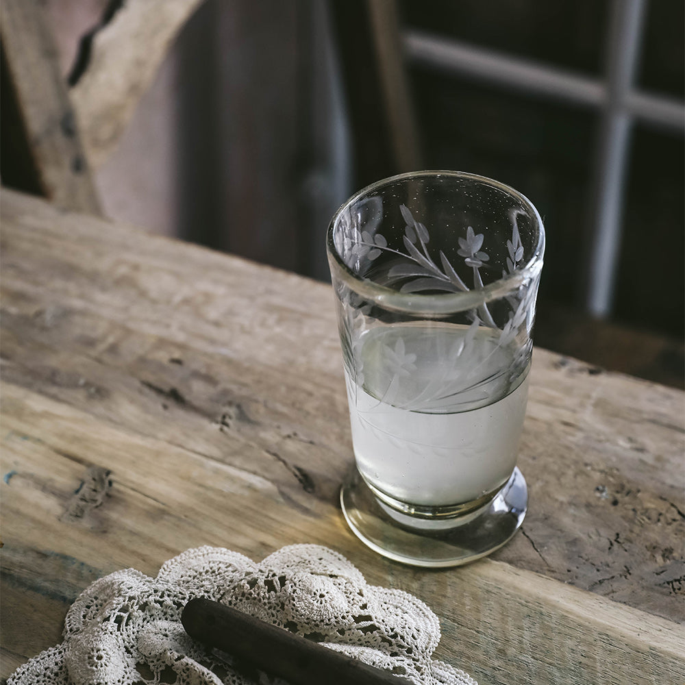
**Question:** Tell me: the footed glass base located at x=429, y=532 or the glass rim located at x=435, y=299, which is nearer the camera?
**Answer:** It looks like the glass rim is nearer.

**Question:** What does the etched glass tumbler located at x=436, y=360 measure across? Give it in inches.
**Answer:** The etched glass tumbler located at x=436, y=360: about 2.7 in.

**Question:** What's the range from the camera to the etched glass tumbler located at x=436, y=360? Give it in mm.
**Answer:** Close to 438 mm.

